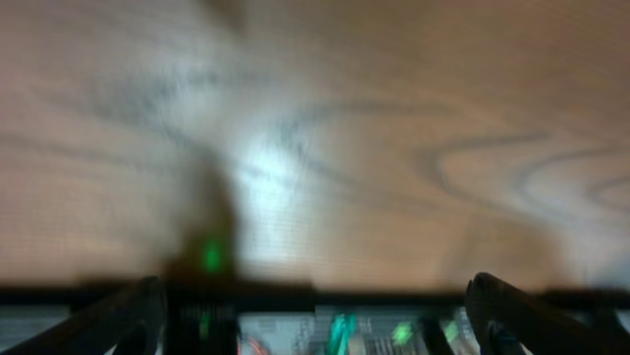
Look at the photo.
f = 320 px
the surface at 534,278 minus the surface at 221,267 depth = 10.1 centimetres
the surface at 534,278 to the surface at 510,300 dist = 37.8 centimetres
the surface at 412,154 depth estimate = 23.9 centimetres
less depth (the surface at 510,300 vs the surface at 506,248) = the surface at 510,300
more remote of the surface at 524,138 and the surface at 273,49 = the surface at 524,138
